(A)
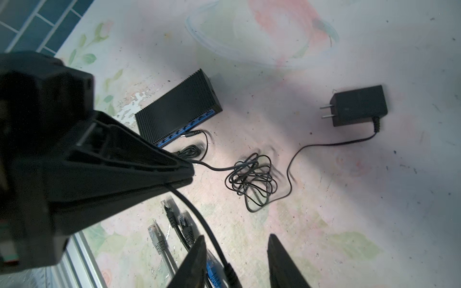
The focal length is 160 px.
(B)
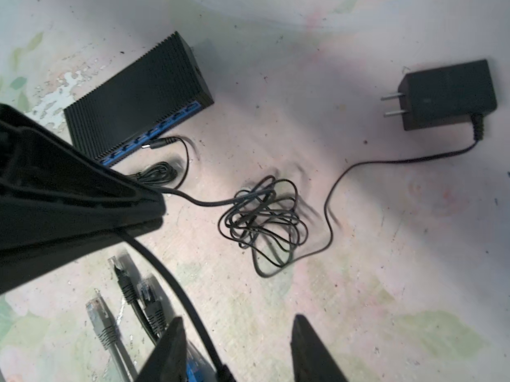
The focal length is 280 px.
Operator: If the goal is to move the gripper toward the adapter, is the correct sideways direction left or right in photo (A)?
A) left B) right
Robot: B
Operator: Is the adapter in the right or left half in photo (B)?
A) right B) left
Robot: A
